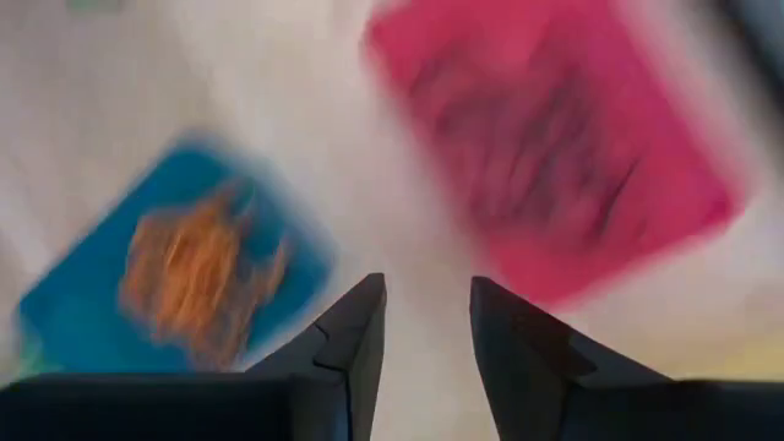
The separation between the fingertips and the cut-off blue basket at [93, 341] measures 0.301 meters.
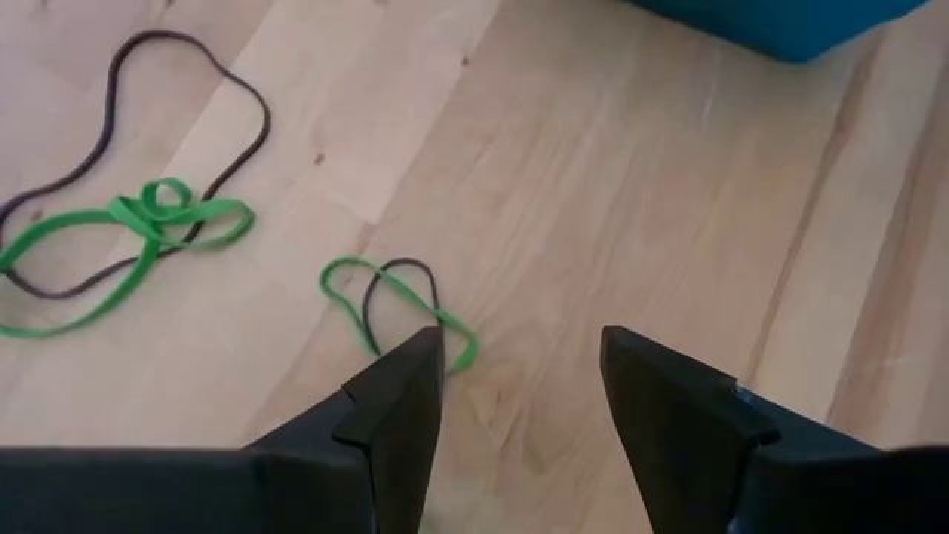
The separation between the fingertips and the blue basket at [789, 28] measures 0.233 meters.
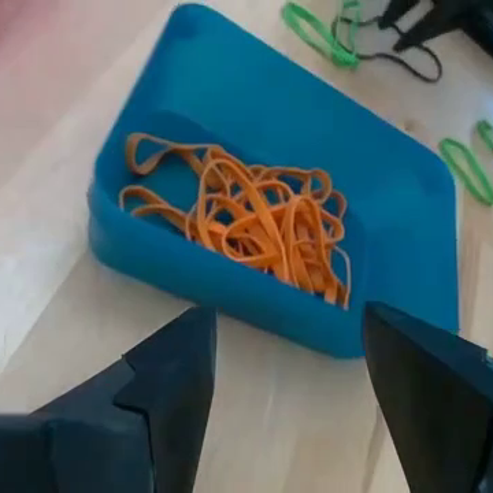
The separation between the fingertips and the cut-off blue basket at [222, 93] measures 0.180 meters.
